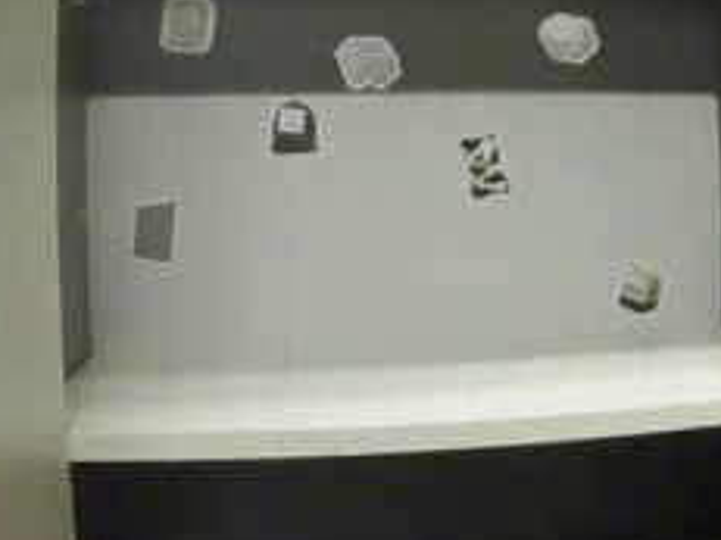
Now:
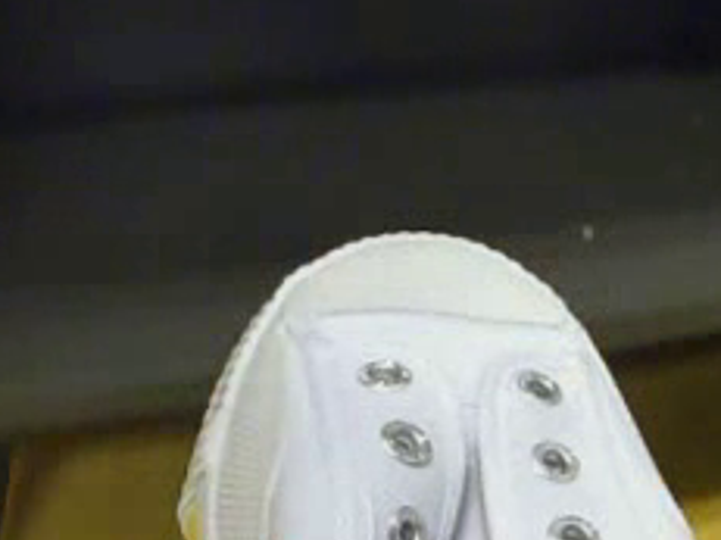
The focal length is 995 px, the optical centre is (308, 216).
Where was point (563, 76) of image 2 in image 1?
out of view
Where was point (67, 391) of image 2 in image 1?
out of view
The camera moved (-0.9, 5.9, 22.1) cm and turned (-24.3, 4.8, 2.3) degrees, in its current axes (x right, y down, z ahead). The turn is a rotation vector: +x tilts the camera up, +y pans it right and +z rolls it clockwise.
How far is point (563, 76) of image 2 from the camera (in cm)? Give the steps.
Match in image 1: out of view, so can't triangulate
Estimated depth ≈ 51.5 cm
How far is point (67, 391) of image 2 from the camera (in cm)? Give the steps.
Match in image 1: out of view, so can't triangulate
Estimated depth ≈ 27.1 cm
